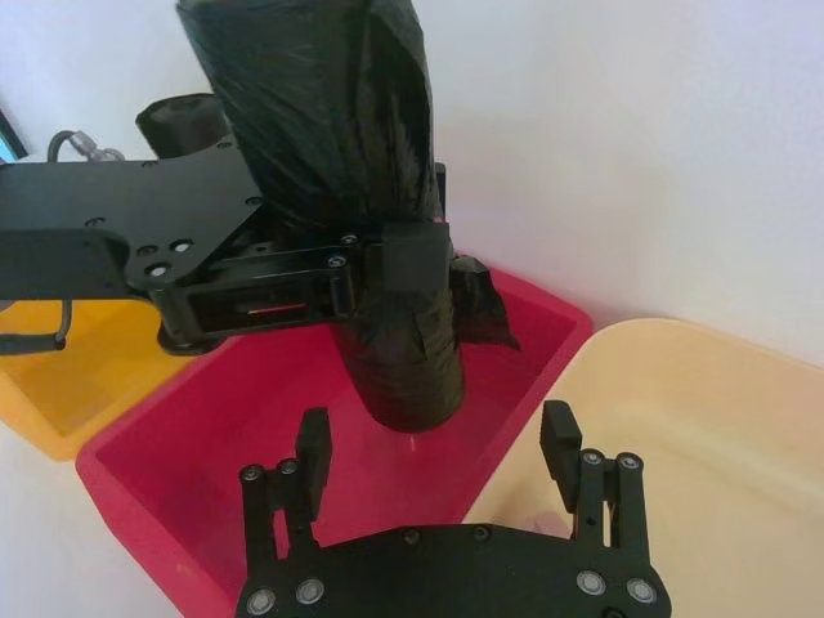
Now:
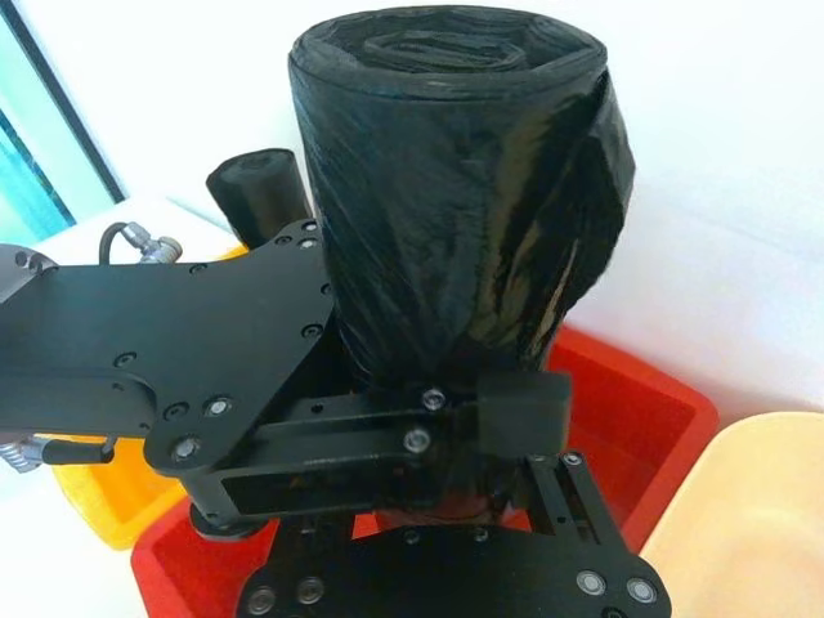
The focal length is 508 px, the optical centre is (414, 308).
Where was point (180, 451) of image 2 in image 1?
[154, 273]
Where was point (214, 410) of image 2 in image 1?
[178, 249]
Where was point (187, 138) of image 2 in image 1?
[106, 86]
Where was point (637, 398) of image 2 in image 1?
[530, 318]
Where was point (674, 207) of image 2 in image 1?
[554, 148]
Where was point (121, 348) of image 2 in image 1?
[89, 215]
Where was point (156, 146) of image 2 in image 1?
[70, 94]
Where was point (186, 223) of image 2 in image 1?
hidden
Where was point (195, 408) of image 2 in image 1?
[162, 249]
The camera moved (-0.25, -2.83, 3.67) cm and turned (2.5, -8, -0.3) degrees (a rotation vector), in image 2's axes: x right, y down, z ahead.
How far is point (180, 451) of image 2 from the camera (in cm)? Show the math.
In image 1: (154, 273)
Lens distortion: small
With the camera's turn undone = (154, 273) rotated by (-2.5, 8, 0.3) degrees = (239, 296)
Parallax in y = 296 − 451 = -155 px
Pixels from centre = 296 − 308 = -12 px
Depth = (focal length × move down − pixels from centre × move ahead) / parallax = (508 × (-2.83) − (-12) × 3.67) / (-155) = (-1437.64 − (-44.04)) / (-155) = -1393.6 / (-155) = 9.0 cm
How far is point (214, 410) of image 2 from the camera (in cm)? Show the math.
In image 1: (178, 249)
Lens distortion: small
With the camera's turn undone = (178, 249) rotated by (-2.5, 8, 0.3) degrees = (260, 273)
Parallax in y = 273 − 410 = -137 px
Pixels from centre = 273 − 308 = -35 px
Depth = (focal length × move down − pixels from centre × move ahead) / parallax = (508 × (-2.83) − (-35) × 3.67) / (-137) = (-1437.64 − (-128.45)) / (-137) = -1309.19 / (-137) = 9.6 cm
